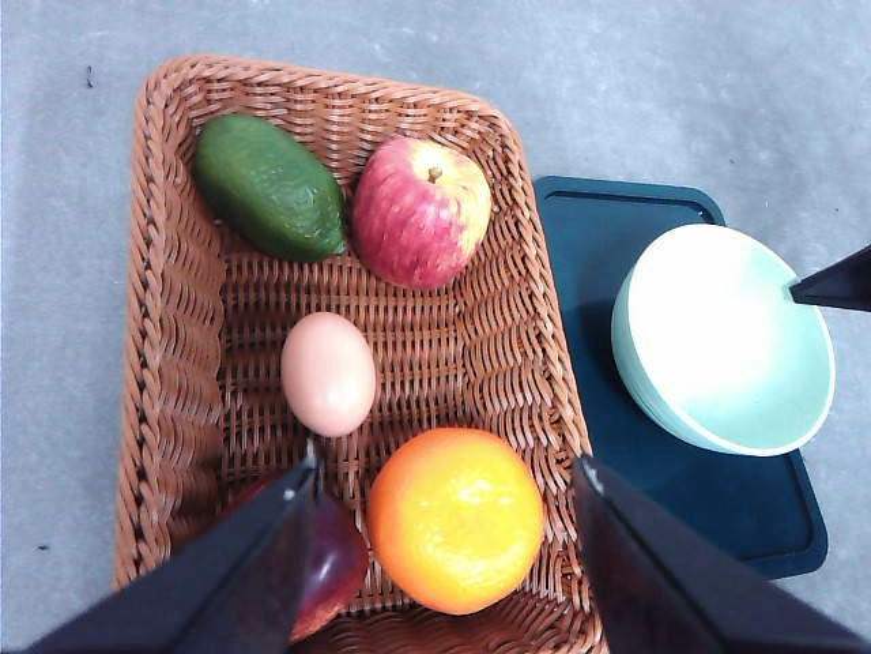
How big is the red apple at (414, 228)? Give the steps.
Physical span ≈ 7.3 cm
Endpoints: (397, 282), (442, 147)
Span in pixels = √((442 - 397)² + (282 - 147)²) = 142 px
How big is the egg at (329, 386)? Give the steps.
Physical span ≈ 6.0 cm
Endpoints: (319, 312), (337, 436)
Span in pixels = √((337 - 319)² + (436 - 312)²) = 125 px
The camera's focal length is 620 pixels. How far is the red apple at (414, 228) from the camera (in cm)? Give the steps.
Depth = focal length · physical span / span in pixels = 620 · 7.3 / 142 = 31.9 cm
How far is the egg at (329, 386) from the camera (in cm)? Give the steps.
Depth = focal length · physical span / span in pixels = 620 · 6.0 / 125 = 29.8 cm
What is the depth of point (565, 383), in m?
0.306
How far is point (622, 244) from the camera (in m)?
0.435
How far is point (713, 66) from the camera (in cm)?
55.3
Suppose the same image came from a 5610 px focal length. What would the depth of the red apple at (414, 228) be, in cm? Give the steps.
Depth = focal length · physical span / span in pixels = 5610 · 7.3 / 142 = 288.4 cm
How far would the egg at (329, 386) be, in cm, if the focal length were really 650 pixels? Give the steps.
Depth = focal length · physical span / span in pixels = 650 · 6.0 / 125 = 31.2 cm
